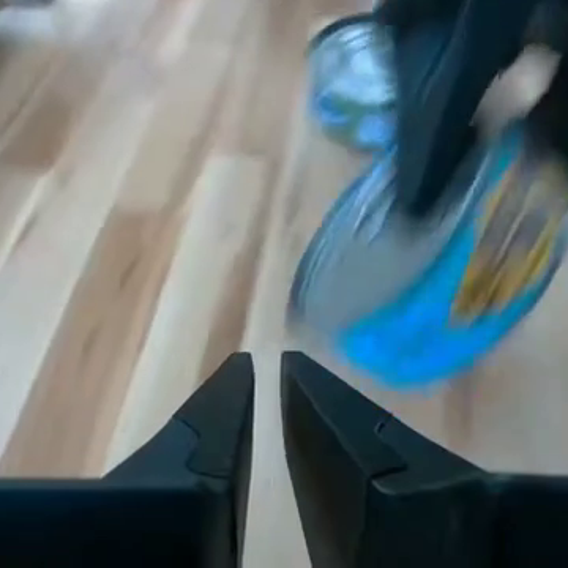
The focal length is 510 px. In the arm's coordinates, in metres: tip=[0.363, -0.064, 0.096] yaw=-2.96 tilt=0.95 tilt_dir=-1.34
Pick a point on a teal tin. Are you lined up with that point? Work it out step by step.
Teal tin: pixel (384, 269)
Spot straight below the gripper: (270, 494)
Error right in the picture ≈ 0.034 m
Error up in the picture ≈ 0.041 m
Picture right, in the arm's axes = (cos(yaw), sin(yaw)) = (cos(-2.96), sin(-2.96)) = (-0.984, -0.181)
Picture up, in the arm's axes = (-sin(yaw), cos(yaw)) = (0.181, -0.984)
Move = error right × picture right + error up × picture up = 0.034 × (-0.984, -0.181) + 0.041 × (0.181, -0.984) = (-0.026, -0.046) m
New position = tip + move = (0.363, -0.064) + (-0.026, -0.046) = (0.337, -0.110) m
Length of the move = √((-0.026)² + (-0.046)²) = 0.053 m
Lined up (within 0.02 m)? 0.053 ≥ 0.02, so no
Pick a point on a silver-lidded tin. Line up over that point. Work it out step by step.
Silver-lidded tin: pixel (352, 78)
Spot straight below the gripper: (270, 494)
Error right in the picture ≈ 0.054 m
Error up in the picture ≈ 0.205 m
Picture right, in the arm's axes = (cos(yaw), sin(yaw)) = (cos(-2.96), sin(-2.96)) = (-0.984, -0.181)
Picture up, in the arm's axes = (-sin(yaw), cos(yaw)) = (0.181, -0.984)
Move = error right × picture right + error up × picture up = 0.054 × (-0.984, -0.181) + 0.205 × (0.181, -0.984) = (-0.016, -0.211) m
New position = tip + move = (0.363, -0.064) + (-0.016, -0.211) = (0.347, -0.275) m
Length of the move = √((-0.016)² + (-0.211)²) = 0.212 m
Lined up before moving (within 0.02 m)? 0.212 ≥ 0.02, so no
